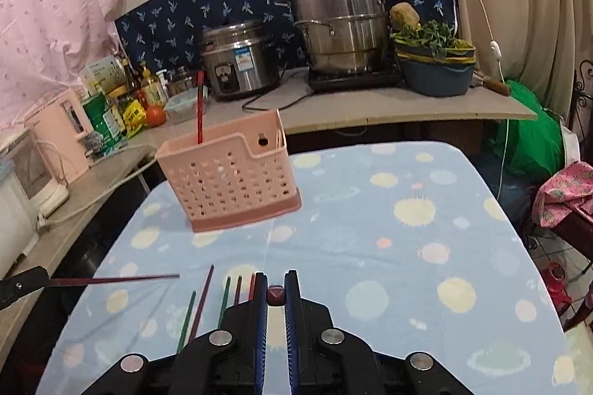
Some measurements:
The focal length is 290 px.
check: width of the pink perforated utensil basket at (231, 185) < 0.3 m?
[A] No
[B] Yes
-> B
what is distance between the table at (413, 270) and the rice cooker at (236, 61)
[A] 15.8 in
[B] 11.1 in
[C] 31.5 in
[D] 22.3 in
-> C
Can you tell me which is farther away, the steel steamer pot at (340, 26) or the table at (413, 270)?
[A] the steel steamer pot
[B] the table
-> A
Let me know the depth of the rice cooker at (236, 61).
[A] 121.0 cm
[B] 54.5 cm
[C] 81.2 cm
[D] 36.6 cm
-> C
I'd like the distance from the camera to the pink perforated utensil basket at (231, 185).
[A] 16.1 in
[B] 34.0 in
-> A
